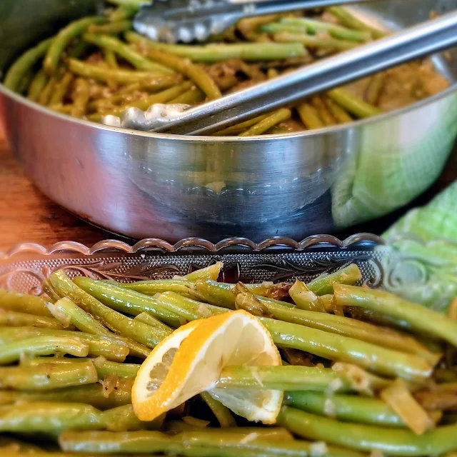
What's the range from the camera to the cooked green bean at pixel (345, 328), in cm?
Depth: 29.1 cm.
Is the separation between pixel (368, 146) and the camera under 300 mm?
No
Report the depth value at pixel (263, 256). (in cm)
The camera is 36.1 cm from pixel (263, 256).
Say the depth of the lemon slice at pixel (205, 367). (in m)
Depth: 0.265 m.
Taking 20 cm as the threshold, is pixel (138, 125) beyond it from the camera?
Yes
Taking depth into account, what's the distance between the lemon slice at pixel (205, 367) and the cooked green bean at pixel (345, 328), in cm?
Roughly 6.2 cm in a straight line.
